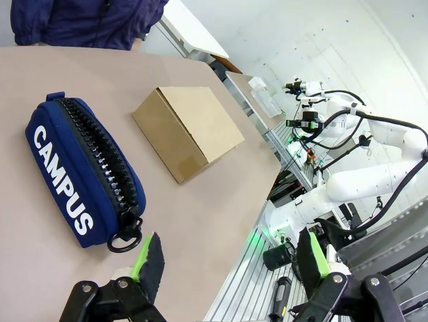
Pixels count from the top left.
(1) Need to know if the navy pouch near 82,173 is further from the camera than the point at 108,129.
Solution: No.
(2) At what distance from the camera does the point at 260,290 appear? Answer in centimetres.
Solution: Depth: 74.3 centimetres.
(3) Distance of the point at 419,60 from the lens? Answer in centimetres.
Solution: Depth: 219.0 centimetres.
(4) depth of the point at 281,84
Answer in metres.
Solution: The camera is 3.250 metres from the point at 281,84.
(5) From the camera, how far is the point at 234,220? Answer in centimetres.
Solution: The point at 234,220 sits about 59.6 centimetres away.
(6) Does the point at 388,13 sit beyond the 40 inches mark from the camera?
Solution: Yes.
